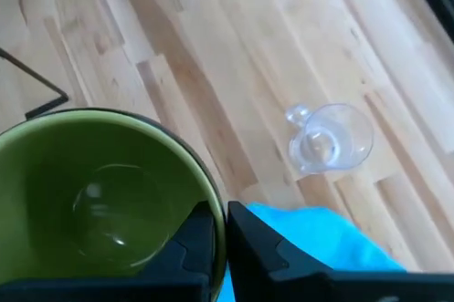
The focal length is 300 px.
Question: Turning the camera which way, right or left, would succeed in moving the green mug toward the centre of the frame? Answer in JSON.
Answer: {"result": "left"}

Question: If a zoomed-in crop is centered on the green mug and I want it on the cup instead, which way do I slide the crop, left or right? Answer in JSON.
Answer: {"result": "right"}

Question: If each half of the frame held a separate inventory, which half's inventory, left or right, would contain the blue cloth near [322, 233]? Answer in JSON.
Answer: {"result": "right"}

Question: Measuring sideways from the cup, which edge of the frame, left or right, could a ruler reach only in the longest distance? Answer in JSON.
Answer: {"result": "left"}

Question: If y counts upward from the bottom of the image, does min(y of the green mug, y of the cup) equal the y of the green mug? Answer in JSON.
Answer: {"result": "yes"}

